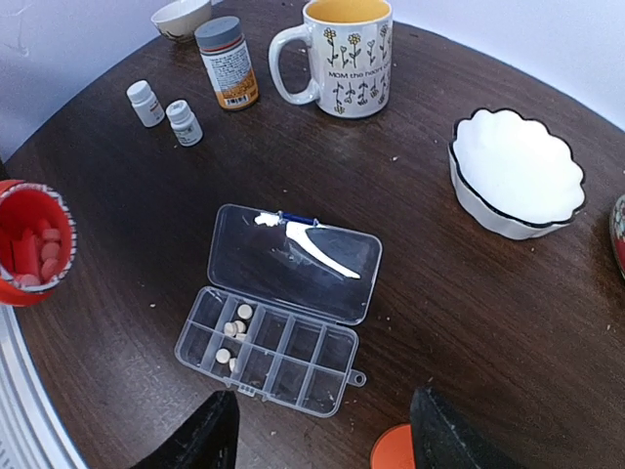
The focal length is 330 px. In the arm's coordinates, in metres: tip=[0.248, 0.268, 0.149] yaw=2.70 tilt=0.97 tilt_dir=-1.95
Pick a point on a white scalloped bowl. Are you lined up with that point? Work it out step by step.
White scalloped bowl: at (518, 180)
Going straight down, the gripper lands at: (343, 413)
Offset right in the picture ≈ 0.184 m
Offset up in the picture ≈ 0.189 m
Picture right, in the arm's axes = (cos(yaw), sin(yaw)) = (cos(2.70), sin(2.70)) = (-0.904, 0.427)
Picture up, in the arm's axes = (-sin(yaw), cos(yaw)) = (-0.427, -0.904)
Move = offset right · picture right + offset up · picture up = 0.184 · (-0.904, 0.427) + 0.189 · (-0.427, -0.904) = (-0.247, -0.092) m
Target = tip + move = (0.248, 0.268) + (-0.247, -0.092) = (0.001, 0.176) m
Length of the move = √((-0.247)² + (-0.092)²) = 0.264 m
Lined up (within 0.02 m)? 0.264 ≥ 0.02, so no
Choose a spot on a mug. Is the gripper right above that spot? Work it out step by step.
Mug: at (346, 34)
Going straight down, the gripper lands at: (343, 413)
Offset right in the picture ≈ 0.025 m
Offset up in the picture ≈ 0.280 m
Picture right, in the arm's axes = (cos(yaw), sin(yaw)) = (cos(2.70), sin(2.70)) = (-0.904, 0.427)
Picture up, in the arm's axes = (-sin(yaw), cos(yaw)) = (-0.427, -0.904)
Move = offset right · picture right + offset up · picture up = 0.025 · (-0.904, 0.427) + 0.280 · (-0.427, -0.904) = (-0.142, -0.242) m
Target = tip + move = (0.248, 0.268) + (-0.142, -0.242) = (0.106, 0.026) m
Length of the move = √((-0.142)² + (-0.242)²) = 0.281 m
Lined up (within 0.02 m)? 0.281 ≥ 0.02, so no
